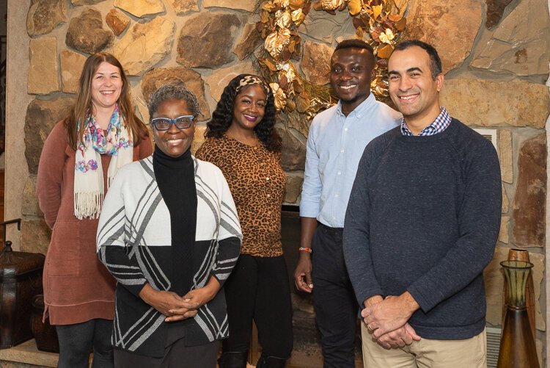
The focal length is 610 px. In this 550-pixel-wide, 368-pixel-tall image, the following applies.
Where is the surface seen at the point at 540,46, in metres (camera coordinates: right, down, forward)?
(1.10, -0.57, 2.54)

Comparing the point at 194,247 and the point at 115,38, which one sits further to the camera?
the point at 115,38

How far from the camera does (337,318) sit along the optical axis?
92.6 inches

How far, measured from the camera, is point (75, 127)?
2309 mm

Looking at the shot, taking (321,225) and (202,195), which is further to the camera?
(321,225)

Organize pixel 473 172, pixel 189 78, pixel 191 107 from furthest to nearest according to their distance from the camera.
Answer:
pixel 189 78 > pixel 191 107 > pixel 473 172

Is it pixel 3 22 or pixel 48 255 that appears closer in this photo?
pixel 48 255

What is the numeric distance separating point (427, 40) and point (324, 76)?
504mm

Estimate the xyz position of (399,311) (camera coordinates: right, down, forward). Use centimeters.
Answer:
(33, 34, 165)

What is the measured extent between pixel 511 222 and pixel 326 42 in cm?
117

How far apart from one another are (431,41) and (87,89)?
1.45 meters

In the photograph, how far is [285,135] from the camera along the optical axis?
9.84 ft

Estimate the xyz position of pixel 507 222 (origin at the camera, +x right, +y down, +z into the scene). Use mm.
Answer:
(1004, 168, 2656)

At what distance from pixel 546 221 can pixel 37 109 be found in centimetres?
262

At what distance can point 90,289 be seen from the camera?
2.31 m

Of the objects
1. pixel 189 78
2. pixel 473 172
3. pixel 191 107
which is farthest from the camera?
pixel 189 78

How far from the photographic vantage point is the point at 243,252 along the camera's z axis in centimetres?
239

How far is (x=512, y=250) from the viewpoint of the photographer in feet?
8.26

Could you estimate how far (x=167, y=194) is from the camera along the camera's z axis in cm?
187

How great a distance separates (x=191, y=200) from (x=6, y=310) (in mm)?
1660

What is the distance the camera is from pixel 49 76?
333 cm

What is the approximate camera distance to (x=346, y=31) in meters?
2.86

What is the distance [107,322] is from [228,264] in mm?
683
